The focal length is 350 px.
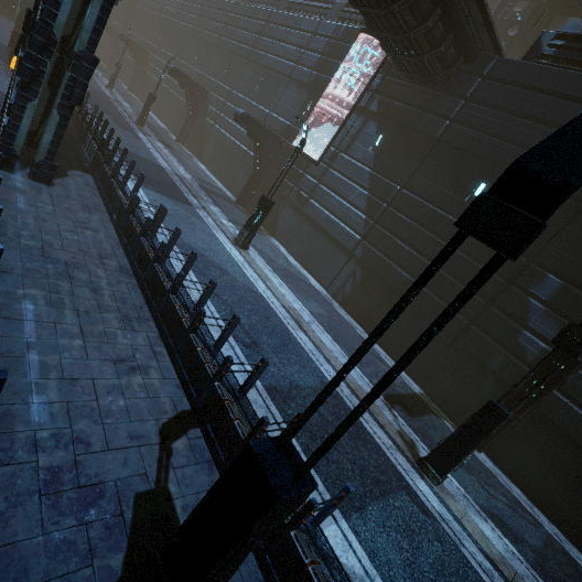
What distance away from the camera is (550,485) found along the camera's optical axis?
11426 millimetres

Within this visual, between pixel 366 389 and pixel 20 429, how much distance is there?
909cm

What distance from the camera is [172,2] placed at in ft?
124

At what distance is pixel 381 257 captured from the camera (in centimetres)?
1612

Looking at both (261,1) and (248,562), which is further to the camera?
(261,1)

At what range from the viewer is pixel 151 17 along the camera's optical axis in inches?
1629

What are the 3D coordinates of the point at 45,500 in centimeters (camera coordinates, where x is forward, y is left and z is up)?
(374, 270, -230)

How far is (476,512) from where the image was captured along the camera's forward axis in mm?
9088

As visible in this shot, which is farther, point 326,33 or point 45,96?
point 326,33

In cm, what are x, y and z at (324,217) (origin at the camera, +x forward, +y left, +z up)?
(1863, -170, 386)

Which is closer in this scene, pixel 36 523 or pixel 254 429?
pixel 36 523

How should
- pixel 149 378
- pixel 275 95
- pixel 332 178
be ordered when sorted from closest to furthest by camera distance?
1. pixel 149 378
2. pixel 332 178
3. pixel 275 95

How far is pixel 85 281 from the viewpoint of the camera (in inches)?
282

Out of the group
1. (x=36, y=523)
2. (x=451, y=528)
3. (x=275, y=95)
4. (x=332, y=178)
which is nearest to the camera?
(x=36, y=523)

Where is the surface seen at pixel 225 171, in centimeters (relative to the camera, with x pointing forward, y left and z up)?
(2570, 494, 887)

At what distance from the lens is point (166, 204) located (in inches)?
568

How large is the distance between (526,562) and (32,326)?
453 inches

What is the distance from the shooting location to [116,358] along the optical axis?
598 cm

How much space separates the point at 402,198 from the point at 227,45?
22.6m

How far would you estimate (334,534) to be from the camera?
5.83m

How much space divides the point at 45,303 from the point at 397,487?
801 cm

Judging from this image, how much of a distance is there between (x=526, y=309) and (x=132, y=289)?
40.6ft

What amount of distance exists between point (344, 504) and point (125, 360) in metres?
4.70
